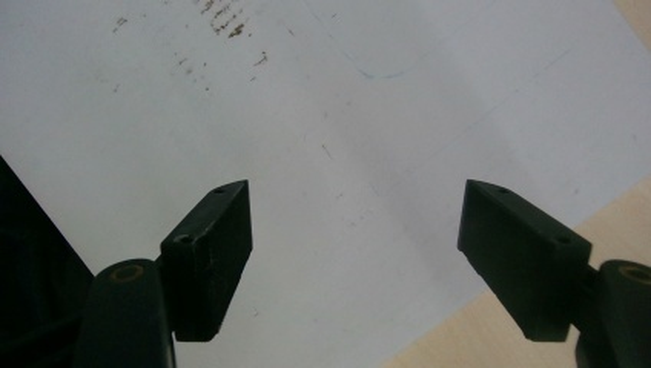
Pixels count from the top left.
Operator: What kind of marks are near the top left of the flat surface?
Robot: Small brown smudges and specks
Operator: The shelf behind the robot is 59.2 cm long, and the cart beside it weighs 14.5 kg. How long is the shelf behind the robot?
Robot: 59.2 cm
Operator: distance from camera to the white sheet at pixel column 323, row 115? (in cm)
Robot: It's roughly 28.6 cm from the lens.
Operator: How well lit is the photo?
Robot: The lighting is rather dim, with soft shadows across the surface.
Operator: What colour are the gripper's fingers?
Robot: Black
